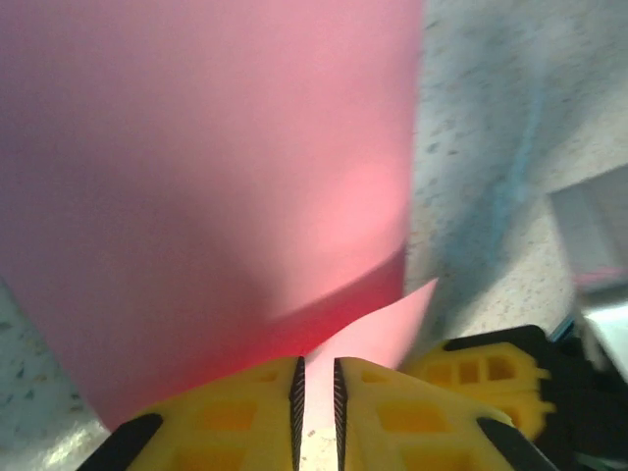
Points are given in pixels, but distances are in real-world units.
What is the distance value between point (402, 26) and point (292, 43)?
0.033 metres

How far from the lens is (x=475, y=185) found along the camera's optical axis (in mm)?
145

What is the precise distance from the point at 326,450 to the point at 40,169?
13.7cm

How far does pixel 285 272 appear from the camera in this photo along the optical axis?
3.82 inches

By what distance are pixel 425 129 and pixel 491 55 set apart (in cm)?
3.5

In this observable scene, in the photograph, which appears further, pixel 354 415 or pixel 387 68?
pixel 387 68

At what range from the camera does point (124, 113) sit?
61mm

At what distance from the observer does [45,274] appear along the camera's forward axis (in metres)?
0.062

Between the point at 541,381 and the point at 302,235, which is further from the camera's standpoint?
the point at 541,381

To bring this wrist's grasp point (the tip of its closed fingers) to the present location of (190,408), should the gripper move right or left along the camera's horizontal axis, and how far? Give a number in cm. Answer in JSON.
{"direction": "left", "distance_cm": 2.2}

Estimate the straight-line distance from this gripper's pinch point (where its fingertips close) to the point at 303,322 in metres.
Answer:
0.019

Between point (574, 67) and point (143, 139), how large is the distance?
180mm

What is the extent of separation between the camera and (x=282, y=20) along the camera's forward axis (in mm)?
72

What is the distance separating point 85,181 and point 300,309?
0.063 meters

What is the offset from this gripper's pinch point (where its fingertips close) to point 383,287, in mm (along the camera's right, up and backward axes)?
(22, 17, -36)

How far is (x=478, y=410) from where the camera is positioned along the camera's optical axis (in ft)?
0.210

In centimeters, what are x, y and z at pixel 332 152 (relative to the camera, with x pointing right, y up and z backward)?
(0.4, 2.0, -9.2)

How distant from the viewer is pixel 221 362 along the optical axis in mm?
94

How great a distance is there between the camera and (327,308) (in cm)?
11.4

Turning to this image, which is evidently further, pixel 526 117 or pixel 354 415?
pixel 526 117

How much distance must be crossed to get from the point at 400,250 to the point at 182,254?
7.5 centimetres

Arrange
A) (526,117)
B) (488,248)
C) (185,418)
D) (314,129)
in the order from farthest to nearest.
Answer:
(488,248) → (526,117) → (314,129) → (185,418)

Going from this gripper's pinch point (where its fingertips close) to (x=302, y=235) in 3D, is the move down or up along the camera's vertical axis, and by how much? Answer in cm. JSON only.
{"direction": "up", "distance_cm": 3.4}

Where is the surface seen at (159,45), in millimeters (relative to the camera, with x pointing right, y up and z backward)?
(-25, 30, -61)

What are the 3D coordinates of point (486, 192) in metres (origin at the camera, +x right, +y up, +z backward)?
(0.069, 0.017, -0.152)

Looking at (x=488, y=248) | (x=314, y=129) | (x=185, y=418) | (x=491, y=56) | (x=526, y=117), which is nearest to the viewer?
(x=185, y=418)

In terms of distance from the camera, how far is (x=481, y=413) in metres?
0.063
